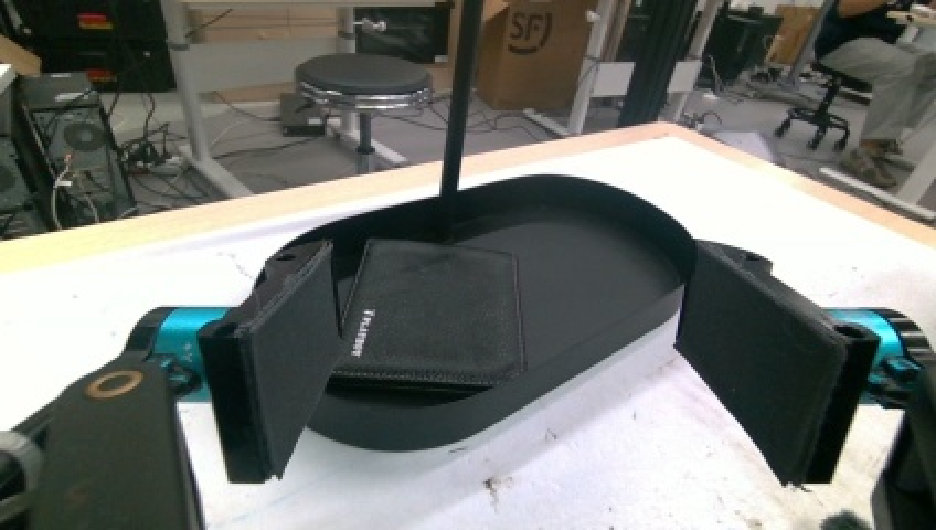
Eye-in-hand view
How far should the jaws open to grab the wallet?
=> about 9.2 centimetres
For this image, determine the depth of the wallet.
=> about 26.1 centimetres
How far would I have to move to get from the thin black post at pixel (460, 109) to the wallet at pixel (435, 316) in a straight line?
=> about 12.5 centimetres
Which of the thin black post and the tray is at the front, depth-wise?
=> the thin black post
